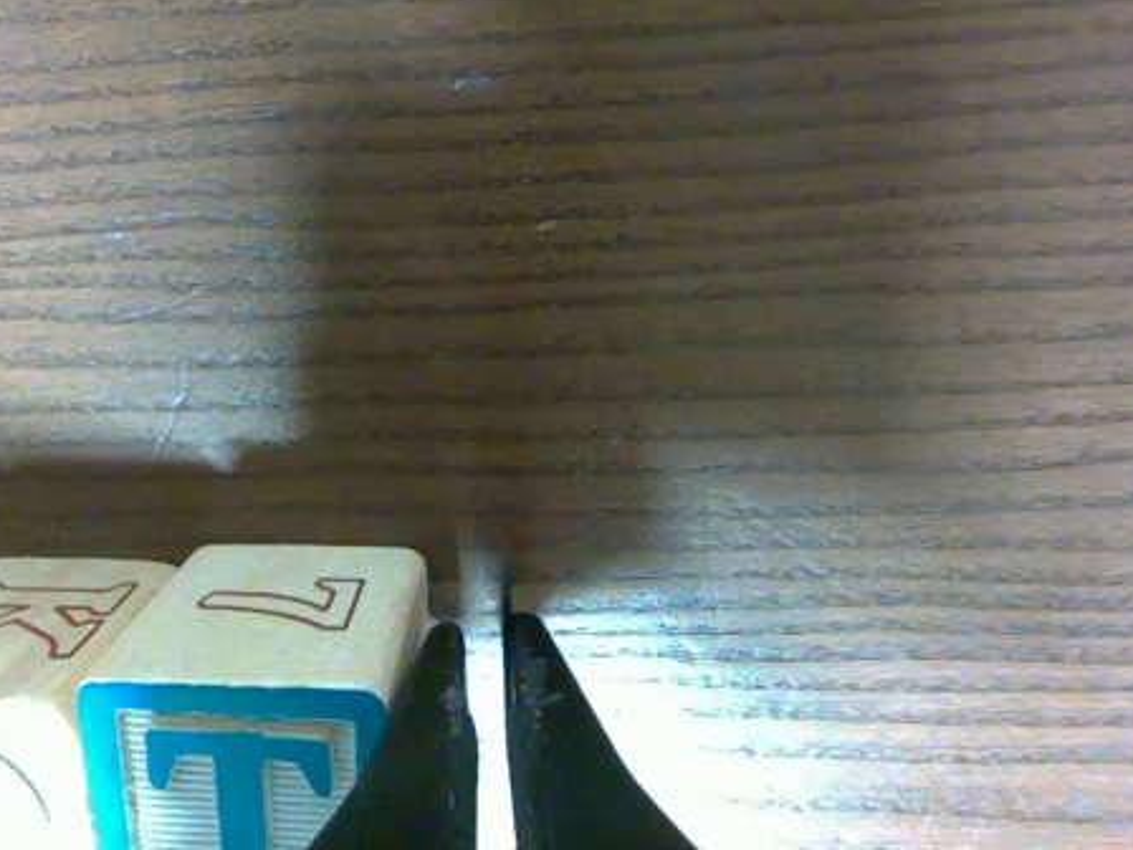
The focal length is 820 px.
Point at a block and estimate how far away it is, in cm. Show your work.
Pixel: (236, 689)
Opposite edges: (79, 698), (388, 698)
Size in pixels = 388 - 79 = 309 px
Actual size ~ 2.9 cm
Depth = focal length * actual size / size in pixels = 820 * 2.9 / 309 = 7.7 cm
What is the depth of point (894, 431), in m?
0.094
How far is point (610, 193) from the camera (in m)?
0.089
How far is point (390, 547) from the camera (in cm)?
10.1
